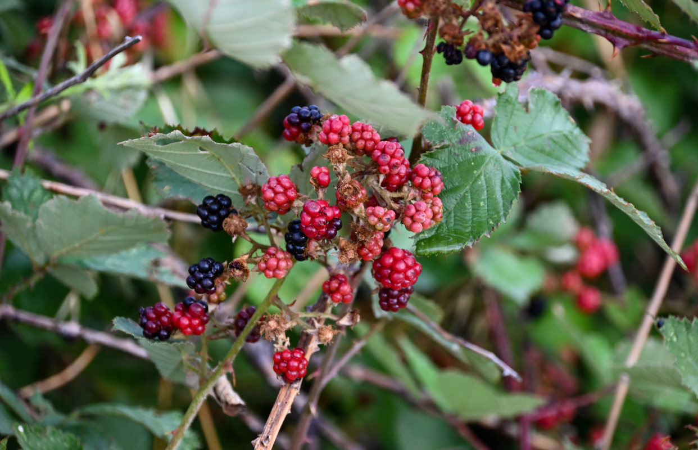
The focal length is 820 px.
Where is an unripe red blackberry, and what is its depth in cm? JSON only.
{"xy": [397, 269], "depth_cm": 26.0}
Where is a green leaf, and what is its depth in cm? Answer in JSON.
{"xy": [616, 201], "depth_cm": 26.8}
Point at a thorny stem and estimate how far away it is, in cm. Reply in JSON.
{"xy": [425, 81], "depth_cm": 26.2}
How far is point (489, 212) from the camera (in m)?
0.276
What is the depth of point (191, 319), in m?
0.273
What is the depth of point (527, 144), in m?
0.301
